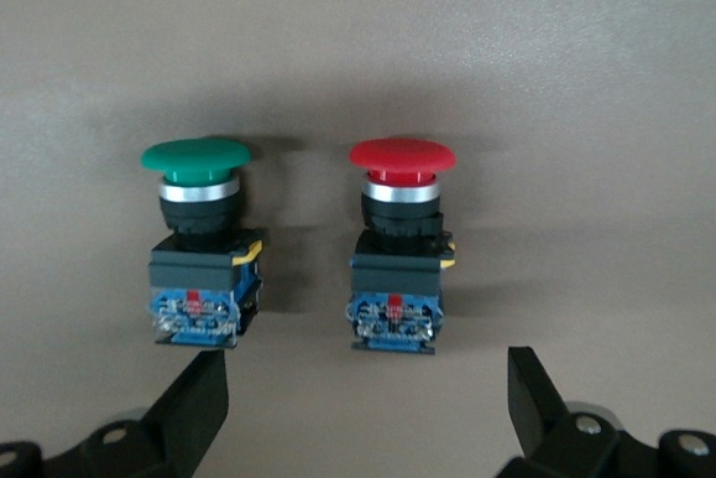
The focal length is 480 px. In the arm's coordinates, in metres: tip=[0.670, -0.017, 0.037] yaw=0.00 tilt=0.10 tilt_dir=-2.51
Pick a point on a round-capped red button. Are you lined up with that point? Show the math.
Round-capped red button: at (397, 161)
Spot straight below the gripper: (374, 329)
Gap right in the picture: about 0.010 m
Gap up in the picture: about 0.065 m
Picture right, in the arm's axes = (cos(yaw), sin(yaw)) = (cos(0.00), sin(0.00)) = (1.000, 0.000)
Picture up, in the arm's axes = (-sin(yaw), cos(yaw)) = (0.000, 1.000)
Move = gap right * picture right + gap up * picture up = 0.010 * (1.000, 0.000) + 0.065 * (0.000, 1.000) = (0.010, 0.065) m
New position = tip + move = (0.670, -0.017) + (0.010, 0.065) = (0.680, 0.048) m
Distance to move = sqrt(0.010^2 + 0.065^2) = 0.066 m
Lined up (within 0.02 m)? 0.066 >= 0.02, so no
